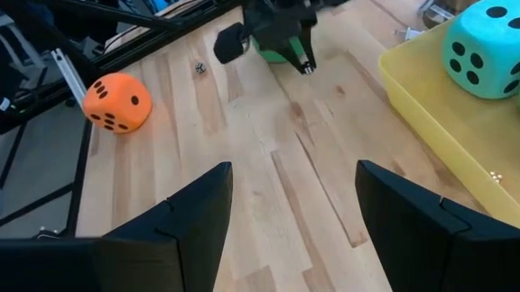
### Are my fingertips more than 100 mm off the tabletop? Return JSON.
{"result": true}

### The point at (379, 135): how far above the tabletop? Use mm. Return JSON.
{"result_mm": 0}

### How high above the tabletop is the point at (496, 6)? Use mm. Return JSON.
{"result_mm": 81}

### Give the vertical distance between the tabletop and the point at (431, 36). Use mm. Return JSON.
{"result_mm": 61}

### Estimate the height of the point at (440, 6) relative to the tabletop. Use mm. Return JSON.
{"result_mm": 22}

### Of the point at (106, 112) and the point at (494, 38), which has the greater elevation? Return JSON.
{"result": "point at (494, 38)"}

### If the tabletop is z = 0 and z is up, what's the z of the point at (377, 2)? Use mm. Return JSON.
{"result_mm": 0}

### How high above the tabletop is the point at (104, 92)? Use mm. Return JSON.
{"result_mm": 78}

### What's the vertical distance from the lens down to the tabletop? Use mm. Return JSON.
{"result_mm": 320}

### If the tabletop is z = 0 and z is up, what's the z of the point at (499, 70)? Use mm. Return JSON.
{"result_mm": 61}

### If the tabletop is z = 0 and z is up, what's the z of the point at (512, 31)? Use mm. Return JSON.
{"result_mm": 82}

